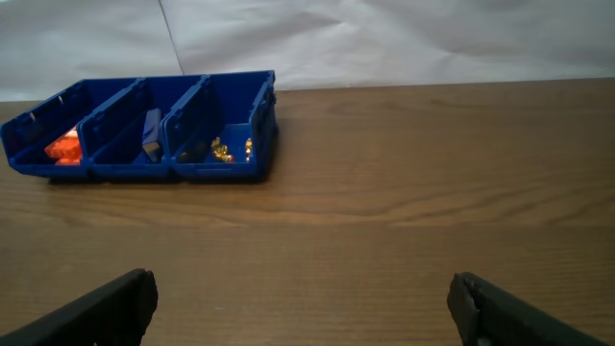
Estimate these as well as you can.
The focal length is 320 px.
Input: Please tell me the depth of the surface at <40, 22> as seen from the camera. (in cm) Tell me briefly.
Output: Measured from the camera, the surface at <40, 22> is 54.6 centimeters away.
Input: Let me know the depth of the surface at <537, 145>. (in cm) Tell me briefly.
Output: From the lens, the surface at <537, 145> is about 39.4 centimeters away.
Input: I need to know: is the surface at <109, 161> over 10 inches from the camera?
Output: yes
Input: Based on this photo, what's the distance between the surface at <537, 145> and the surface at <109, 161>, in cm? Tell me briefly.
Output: Measured point to point, the surface at <537, 145> and the surface at <109, 161> are 53.1 centimeters apart.
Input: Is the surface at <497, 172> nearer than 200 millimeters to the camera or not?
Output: no
